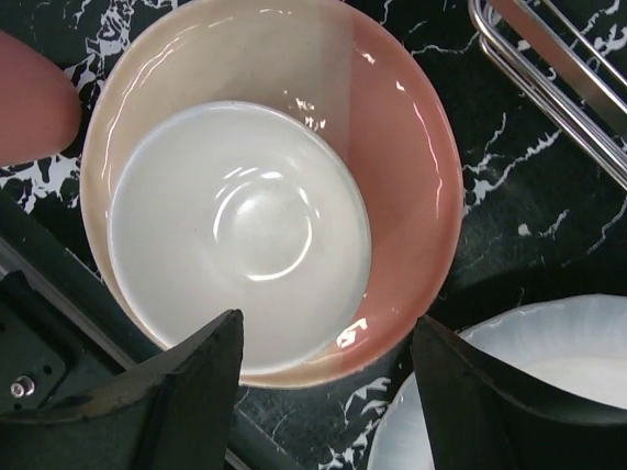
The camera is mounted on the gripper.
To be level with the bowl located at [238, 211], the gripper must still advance 3.4 inches.
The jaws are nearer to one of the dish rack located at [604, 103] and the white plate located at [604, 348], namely the white plate.
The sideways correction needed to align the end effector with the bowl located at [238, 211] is 1.8 inches to the left.
